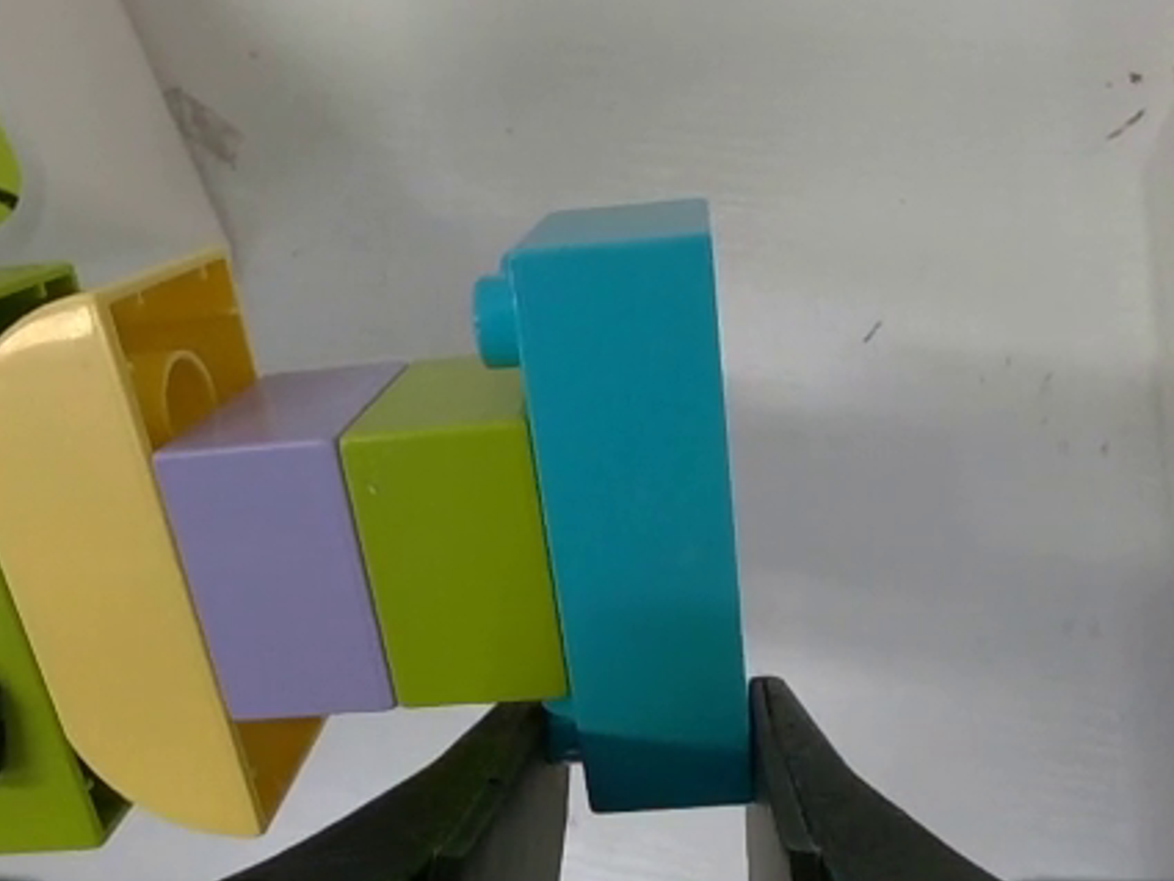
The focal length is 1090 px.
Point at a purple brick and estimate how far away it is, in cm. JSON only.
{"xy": [252, 479], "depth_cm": 11.0}
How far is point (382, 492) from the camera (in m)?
0.110
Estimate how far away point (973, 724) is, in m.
0.292
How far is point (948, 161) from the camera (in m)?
0.279
